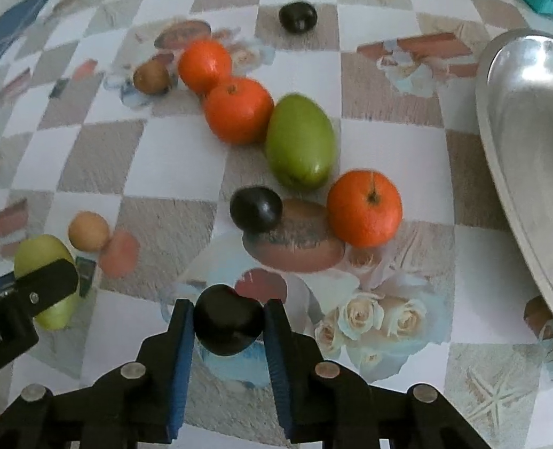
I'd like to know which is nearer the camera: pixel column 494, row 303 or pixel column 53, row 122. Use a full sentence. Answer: Of pixel column 494, row 303 and pixel column 53, row 122, the camera is closer to pixel column 494, row 303.
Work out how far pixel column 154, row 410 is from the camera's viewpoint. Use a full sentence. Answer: From the viewpoint of this photo, pixel column 154, row 410 is 6.2 centimetres away.
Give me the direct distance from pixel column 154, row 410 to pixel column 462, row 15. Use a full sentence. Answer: A string stretched from pixel column 154, row 410 to pixel column 462, row 15 would measure 33.1 centimetres.
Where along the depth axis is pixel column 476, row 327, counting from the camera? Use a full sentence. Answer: Relative to the camera, pixel column 476, row 327 sits at a depth of 14.2 centimetres.
